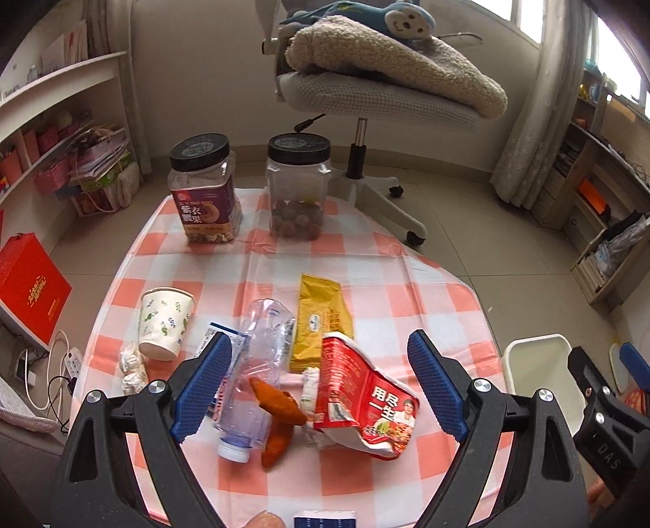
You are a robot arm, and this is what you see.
The spot at (348, 409) has a depth from the camera of 18.5cm.
Looking through the camera, the crushed bottle at pixel (260, 366) is about 24.2cm away.
The distance from the camera to the paper cup at pixel (163, 325) comes out to 24.8cm.
The depth of the spot at (487, 359) is 29.4cm.
Comparing the checked tablecloth at pixel (427, 292) with the spot at (451, 368), the nearer to the camera is the spot at (451, 368).
From where the picture was taken, the spot at (220, 90) is about 89.0cm away.
The distance between the lens and the spot at (398, 450) is 17.9cm.
